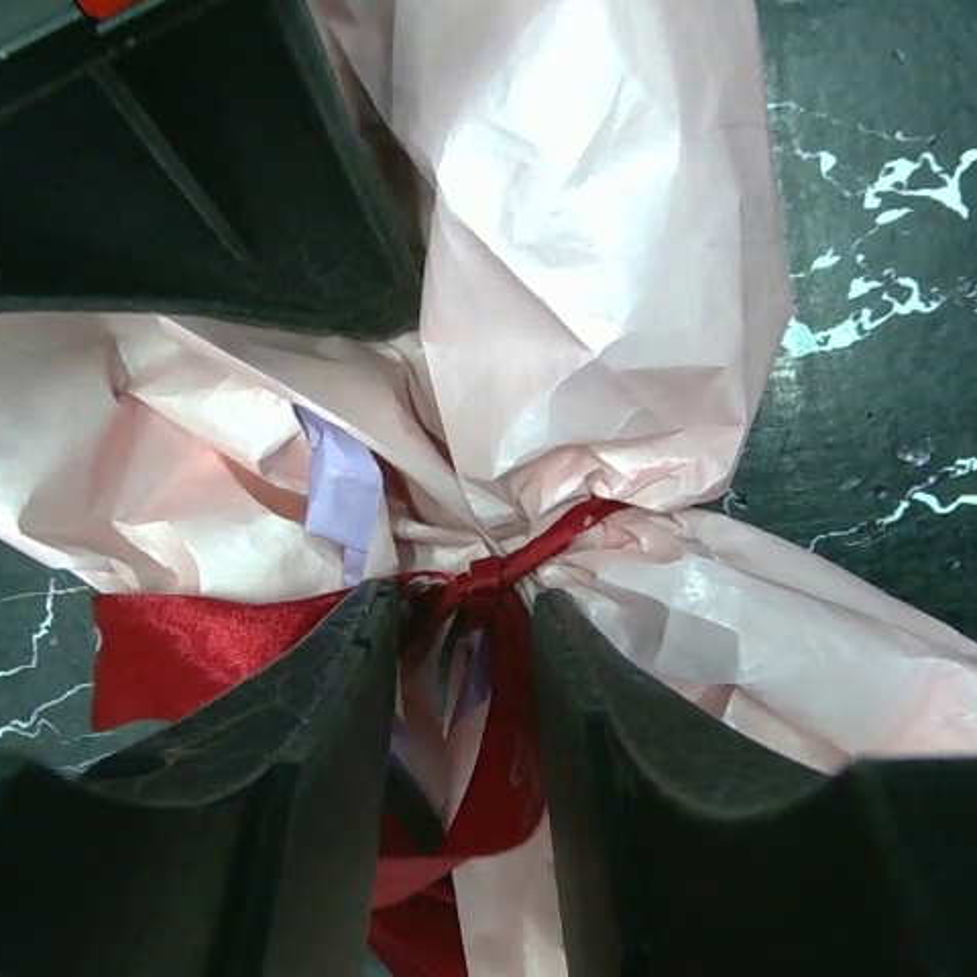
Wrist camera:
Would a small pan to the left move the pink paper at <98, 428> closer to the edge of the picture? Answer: no
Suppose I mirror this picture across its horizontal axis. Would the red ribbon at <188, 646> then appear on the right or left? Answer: left
